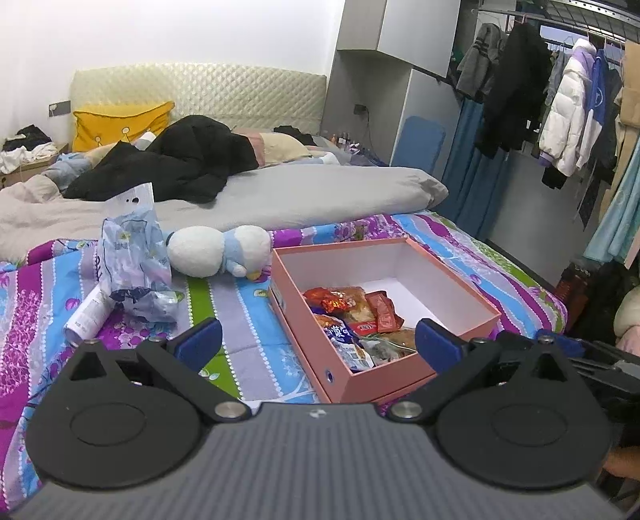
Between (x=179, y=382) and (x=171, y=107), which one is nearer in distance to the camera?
(x=179, y=382)

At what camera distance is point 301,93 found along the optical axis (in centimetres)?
198.6

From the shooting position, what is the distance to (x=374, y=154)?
2.305 metres

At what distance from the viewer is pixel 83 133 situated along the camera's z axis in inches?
49.10

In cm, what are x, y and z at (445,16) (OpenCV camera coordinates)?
(97.4, -180.9, 162.1)

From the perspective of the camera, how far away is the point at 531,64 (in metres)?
1.090

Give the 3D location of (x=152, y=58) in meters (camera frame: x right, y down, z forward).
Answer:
(-1.083, -1.252, 1.417)

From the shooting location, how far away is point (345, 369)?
34.4 centimetres

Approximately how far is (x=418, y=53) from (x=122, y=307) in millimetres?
2267

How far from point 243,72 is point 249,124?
38.1 cm

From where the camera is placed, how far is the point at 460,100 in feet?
7.228

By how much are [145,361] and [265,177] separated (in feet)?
3.443

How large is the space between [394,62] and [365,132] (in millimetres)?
653

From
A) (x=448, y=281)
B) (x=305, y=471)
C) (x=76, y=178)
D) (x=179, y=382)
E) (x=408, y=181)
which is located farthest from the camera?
(x=408, y=181)

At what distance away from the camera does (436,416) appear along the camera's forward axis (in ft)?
0.192

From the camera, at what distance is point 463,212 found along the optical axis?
2504 millimetres

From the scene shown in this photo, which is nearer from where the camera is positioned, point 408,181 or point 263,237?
point 263,237
